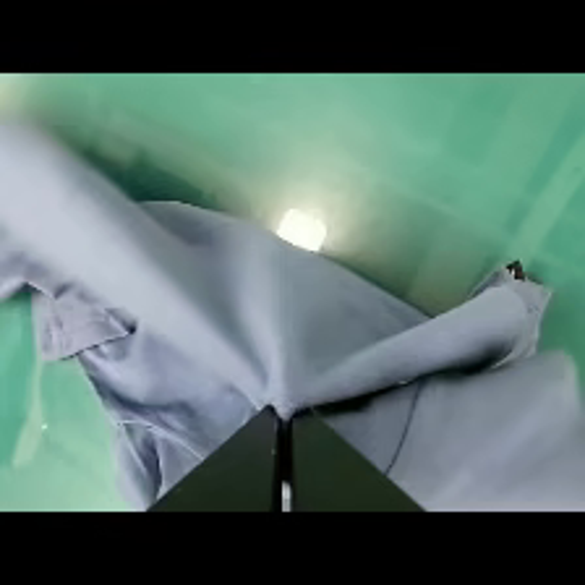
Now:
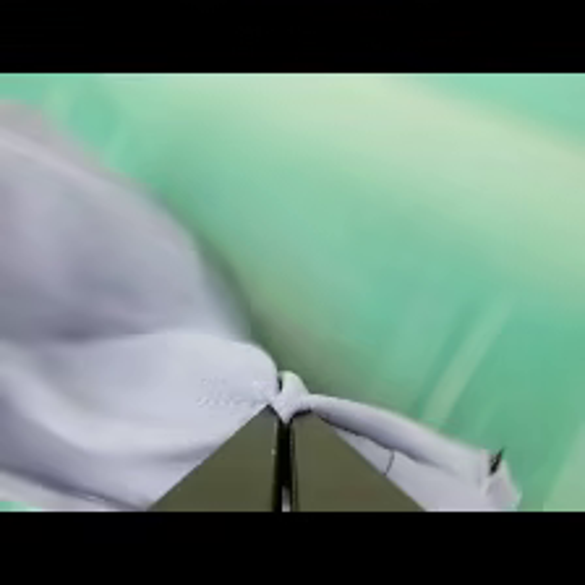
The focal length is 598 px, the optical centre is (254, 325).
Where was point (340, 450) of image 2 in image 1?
on the gripper
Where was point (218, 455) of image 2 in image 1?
on the gripper
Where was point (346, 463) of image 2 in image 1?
on the gripper
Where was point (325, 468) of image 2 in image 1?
on the gripper
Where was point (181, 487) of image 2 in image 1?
on the gripper
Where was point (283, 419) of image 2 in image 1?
on the gripper
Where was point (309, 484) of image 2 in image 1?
on the gripper
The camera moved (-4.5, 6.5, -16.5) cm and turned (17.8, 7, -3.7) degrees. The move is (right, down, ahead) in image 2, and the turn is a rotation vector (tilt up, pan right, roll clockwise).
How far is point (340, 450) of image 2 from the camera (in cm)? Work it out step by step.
Match in image 1: it moves with the camera, so can't triangulate
Depth: about 12.9 cm
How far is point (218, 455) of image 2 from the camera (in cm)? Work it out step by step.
Match in image 1: it moves with the camera, so can't triangulate
Depth: about 12.8 cm
